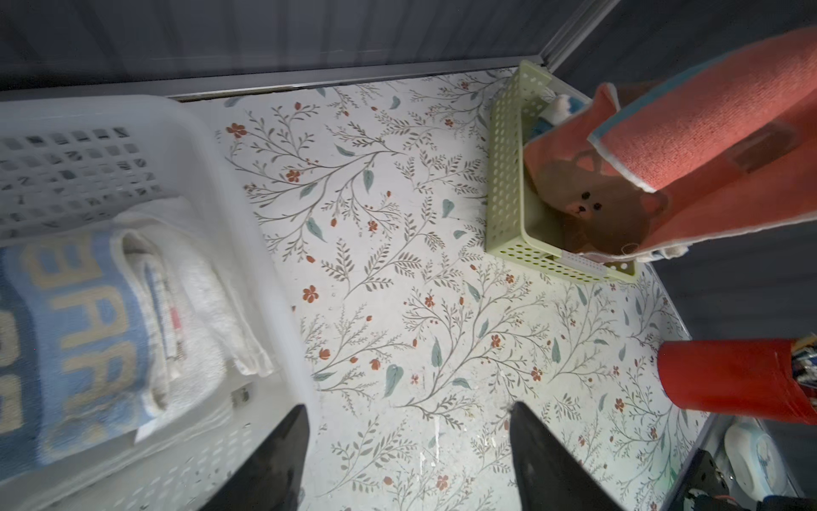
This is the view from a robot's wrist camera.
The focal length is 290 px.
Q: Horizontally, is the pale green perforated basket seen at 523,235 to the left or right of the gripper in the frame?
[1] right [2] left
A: 1
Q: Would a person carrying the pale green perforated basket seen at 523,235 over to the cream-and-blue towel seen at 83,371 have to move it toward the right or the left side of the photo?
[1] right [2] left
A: 2
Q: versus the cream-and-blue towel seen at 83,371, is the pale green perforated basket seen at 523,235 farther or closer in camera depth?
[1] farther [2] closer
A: 1
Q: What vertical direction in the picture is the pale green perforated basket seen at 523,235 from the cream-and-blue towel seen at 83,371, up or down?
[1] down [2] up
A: 2
